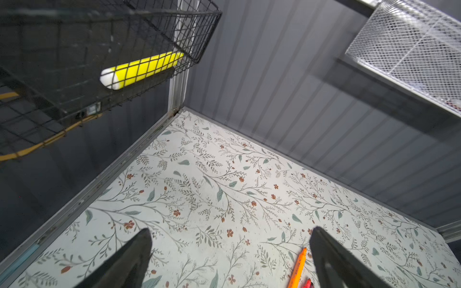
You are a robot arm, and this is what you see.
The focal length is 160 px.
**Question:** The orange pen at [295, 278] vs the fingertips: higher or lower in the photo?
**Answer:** In the photo, the orange pen at [295, 278] appears lower than the fingertips.

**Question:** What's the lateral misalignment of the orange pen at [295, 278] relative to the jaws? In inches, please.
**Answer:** Roughly 5.5 inches to the right for the orange pen at [295, 278].

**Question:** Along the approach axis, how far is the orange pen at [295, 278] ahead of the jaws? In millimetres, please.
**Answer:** 124 millimetres.

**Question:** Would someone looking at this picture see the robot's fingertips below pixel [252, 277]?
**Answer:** No.

